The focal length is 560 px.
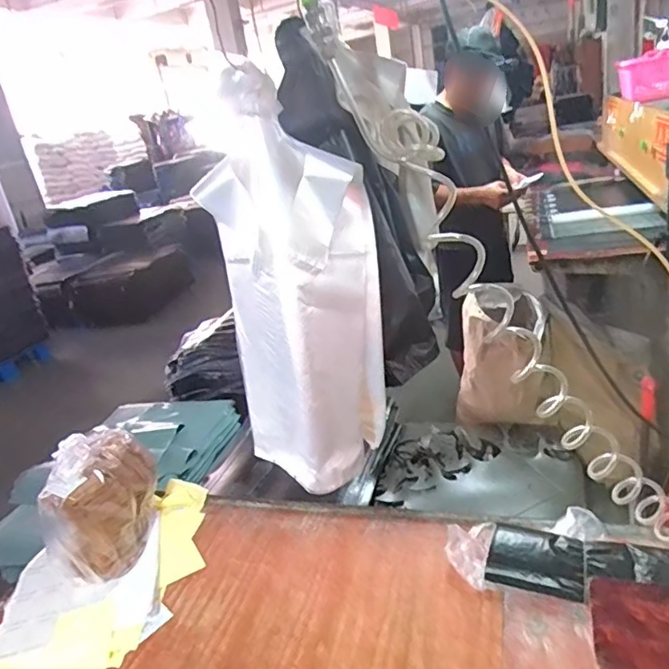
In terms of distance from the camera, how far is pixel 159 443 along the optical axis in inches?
89.77

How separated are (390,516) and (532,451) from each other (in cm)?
106.8

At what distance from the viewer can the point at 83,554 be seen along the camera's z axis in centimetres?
104.3

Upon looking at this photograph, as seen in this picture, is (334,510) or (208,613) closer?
(208,613)

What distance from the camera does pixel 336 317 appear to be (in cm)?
72.8

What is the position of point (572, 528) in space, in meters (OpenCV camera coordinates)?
(0.415, 0.338, 0.978)

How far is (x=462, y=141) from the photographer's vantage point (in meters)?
2.097

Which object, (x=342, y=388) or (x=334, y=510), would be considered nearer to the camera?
(x=342, y=388)

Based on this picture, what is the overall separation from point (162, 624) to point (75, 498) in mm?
267

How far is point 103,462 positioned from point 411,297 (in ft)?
2.256

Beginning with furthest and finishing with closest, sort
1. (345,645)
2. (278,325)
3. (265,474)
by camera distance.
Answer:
1. (265,474)
2. (345,645)
3. (278,325)

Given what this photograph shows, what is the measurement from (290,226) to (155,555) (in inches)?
30.63

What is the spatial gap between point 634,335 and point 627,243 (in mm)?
540

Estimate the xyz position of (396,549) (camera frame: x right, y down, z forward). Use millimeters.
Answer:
(116, 402, 1050)

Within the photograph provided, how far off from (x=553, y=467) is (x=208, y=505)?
1208 mm

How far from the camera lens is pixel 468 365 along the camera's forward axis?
7.130 ft

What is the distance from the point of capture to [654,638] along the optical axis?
0.584 meters

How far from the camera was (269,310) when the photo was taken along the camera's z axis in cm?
72.9

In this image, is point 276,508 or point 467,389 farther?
point 467,389

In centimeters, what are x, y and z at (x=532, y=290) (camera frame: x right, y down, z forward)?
(79.6, -17.6, 225.7)

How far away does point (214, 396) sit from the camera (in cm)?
263.5

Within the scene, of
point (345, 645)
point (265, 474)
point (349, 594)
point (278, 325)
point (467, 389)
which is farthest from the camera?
point (467, 389)

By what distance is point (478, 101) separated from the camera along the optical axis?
228.5cm
